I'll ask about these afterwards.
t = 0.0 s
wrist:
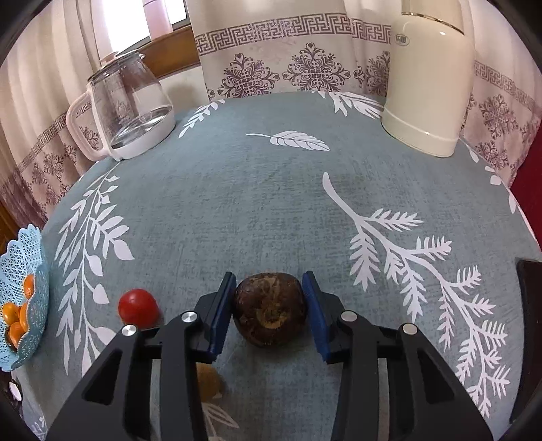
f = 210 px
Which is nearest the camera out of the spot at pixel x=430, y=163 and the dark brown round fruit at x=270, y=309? dark brown round fruit at x=270, y=309
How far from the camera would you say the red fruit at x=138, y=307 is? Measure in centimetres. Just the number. 10.9
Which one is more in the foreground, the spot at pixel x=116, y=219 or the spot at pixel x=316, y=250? spot at pixel x=316, y=250
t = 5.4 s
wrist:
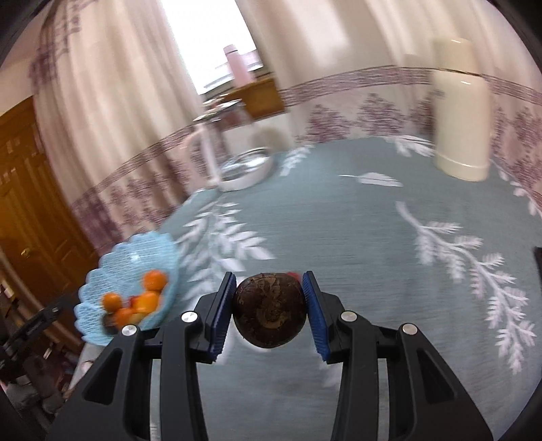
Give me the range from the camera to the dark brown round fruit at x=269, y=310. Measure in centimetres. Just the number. 9.9
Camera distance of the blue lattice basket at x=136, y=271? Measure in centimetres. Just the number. 31.9
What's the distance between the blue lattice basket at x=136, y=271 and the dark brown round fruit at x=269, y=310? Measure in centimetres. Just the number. 33.2
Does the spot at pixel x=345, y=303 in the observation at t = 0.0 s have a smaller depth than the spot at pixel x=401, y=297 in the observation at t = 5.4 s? yes
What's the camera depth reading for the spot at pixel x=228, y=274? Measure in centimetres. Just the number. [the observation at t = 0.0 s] 11.5
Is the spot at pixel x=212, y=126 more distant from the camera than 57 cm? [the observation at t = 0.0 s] no
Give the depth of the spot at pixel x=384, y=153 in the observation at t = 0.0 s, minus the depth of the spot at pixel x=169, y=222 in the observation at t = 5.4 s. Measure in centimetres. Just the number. -24.9
